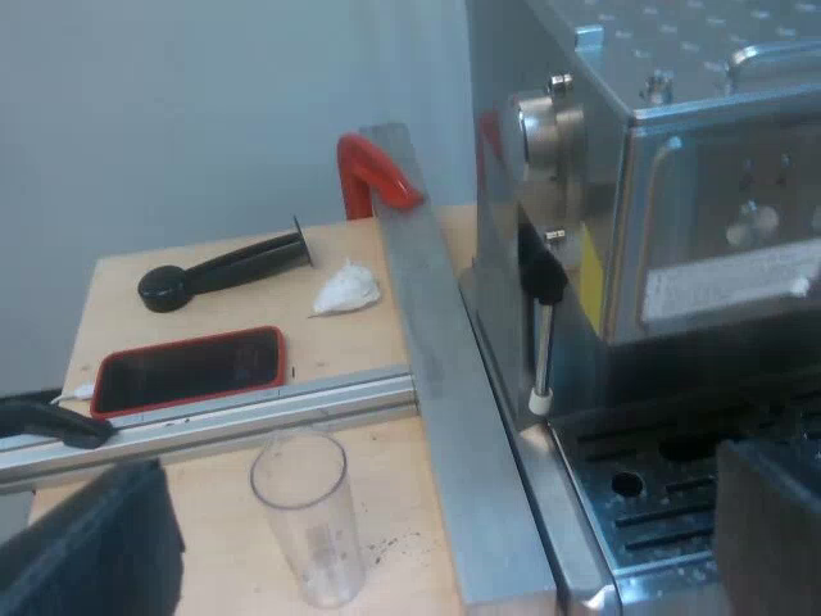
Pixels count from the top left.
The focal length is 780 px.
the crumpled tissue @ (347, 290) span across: 2.0 inches
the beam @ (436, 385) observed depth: 21.2 inches
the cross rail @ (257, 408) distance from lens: 22.7 inches
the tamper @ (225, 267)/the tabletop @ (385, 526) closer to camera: the tabletop
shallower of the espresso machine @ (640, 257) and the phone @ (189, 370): the espresso machine
